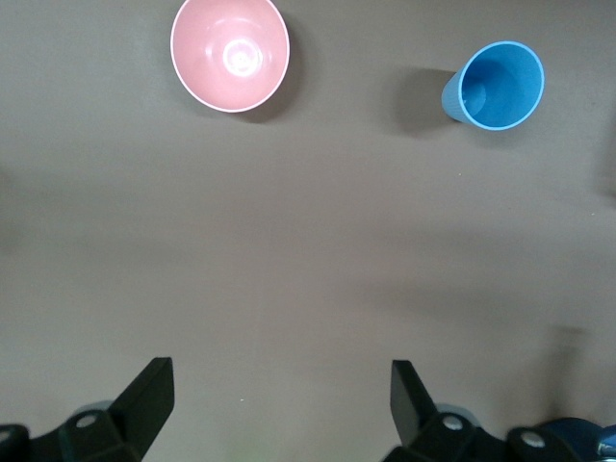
**Question:** How far does the hand have to reach forward to get level with the blue cup at 495,86? Answer in millimetres.
**Answer:** Approximately 293 mm

**Question:** How far does the hand have to reach forward to get level with the pink bowl at 229,53? Answer in millimetres.
**Answer:** Approximately 325 mm

**Question:** Tell me how to nudge the arm so it's aiming right at the pink bowl at 229,53. Answer in millimetres.
**Answer:** 86 mm left / 245 mm up

**Question:** I'm trying to aim at the blue cup at 495,86 — tell me the sideways and up/down shift. Answer in millimetres.
**Answer:** 231 mm right / 199 mm up

